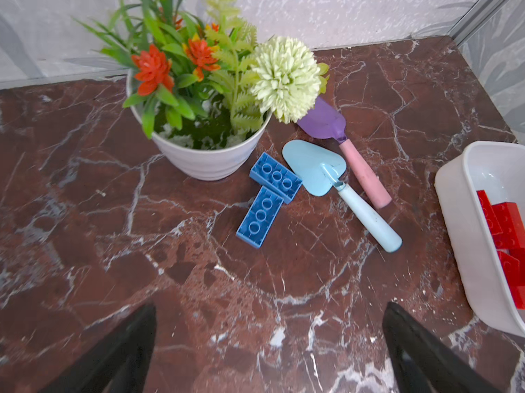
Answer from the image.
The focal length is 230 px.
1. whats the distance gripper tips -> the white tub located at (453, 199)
around 359 millimetres
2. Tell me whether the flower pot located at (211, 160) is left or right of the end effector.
left
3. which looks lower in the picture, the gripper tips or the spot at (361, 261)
the gripper tips
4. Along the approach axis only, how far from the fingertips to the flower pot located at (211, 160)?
around 137 millimetres
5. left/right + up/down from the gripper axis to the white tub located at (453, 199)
right by 268 millimetres and down by 82 millimetres
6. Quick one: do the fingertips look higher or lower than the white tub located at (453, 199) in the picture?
lower
